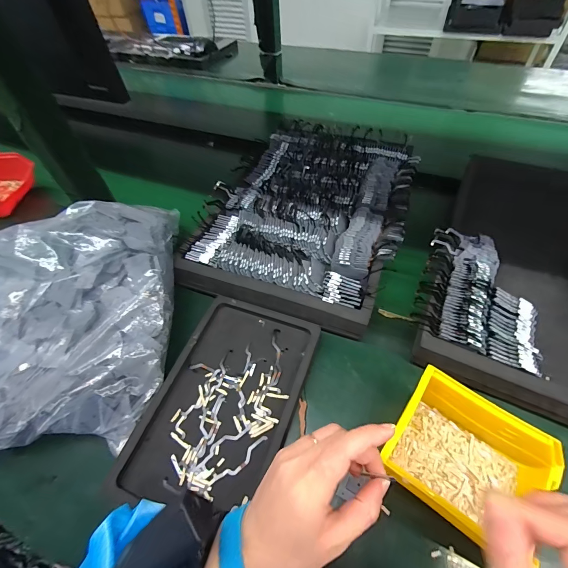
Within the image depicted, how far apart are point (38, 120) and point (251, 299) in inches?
14.71

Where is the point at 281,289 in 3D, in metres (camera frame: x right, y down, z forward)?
(-0.003, 0.007, 0.411)

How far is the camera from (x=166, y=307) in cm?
40.2

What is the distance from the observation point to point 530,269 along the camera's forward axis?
17.39 inches

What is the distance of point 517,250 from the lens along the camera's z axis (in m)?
0.464

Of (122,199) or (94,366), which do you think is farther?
(122,199)

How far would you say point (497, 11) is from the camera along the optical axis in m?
1.635

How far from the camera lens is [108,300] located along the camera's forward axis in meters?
0.393

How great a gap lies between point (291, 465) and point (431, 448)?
0.191 meters

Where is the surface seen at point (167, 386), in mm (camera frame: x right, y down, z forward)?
(-144, 127, 380)

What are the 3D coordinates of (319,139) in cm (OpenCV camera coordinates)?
(7.3, -29.4, 63.0)

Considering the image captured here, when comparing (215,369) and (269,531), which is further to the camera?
(215,369)

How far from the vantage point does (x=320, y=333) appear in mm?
410

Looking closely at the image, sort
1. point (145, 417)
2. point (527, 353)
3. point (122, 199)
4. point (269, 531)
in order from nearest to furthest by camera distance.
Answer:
point (269, 531), point (527, 353), point (145, 417), point (122, 199)

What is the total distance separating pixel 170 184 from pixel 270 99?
0.459 m

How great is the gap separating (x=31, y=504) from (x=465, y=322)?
524mm

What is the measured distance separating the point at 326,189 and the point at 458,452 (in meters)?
0.420

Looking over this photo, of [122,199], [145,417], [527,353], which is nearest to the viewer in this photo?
[527,353]

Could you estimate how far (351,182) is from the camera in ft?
1.796

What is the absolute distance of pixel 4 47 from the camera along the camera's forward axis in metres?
0.343

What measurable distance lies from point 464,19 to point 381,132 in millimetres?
1839

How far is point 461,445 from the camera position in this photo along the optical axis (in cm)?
32.5

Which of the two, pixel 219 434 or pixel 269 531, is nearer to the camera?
pixel 269 531
